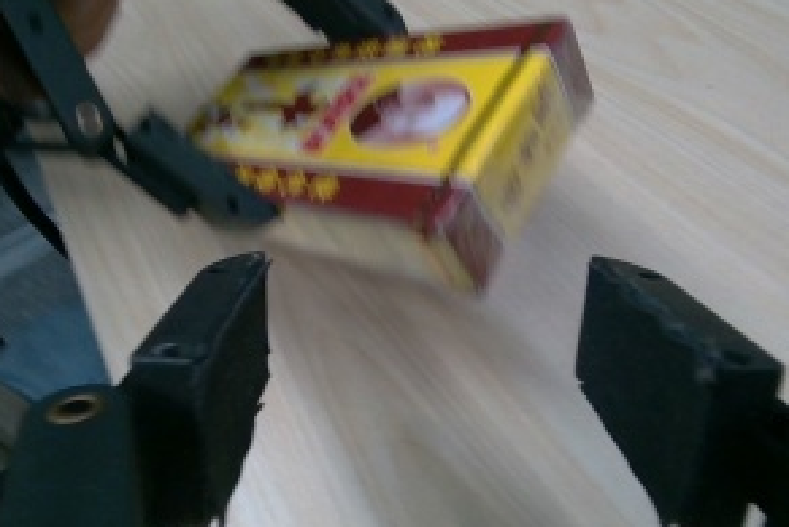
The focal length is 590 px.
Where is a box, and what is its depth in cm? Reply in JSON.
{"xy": [398, 136], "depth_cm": 12.7}
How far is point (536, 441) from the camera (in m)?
0.160
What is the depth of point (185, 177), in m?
0.135
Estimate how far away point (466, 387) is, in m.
0.173
